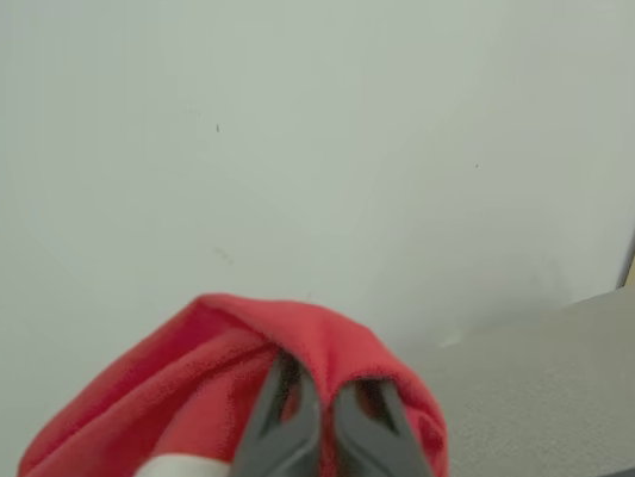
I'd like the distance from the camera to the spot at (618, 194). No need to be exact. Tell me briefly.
The spot at (618, 194) sits 61 in from the camera.

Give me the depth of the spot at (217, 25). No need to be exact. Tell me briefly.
From the lens, the spot at (217, 25) is about 27 in away.

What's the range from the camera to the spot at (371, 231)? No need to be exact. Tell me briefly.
From the lens, the spot at (371, 231) is about 38 in away.

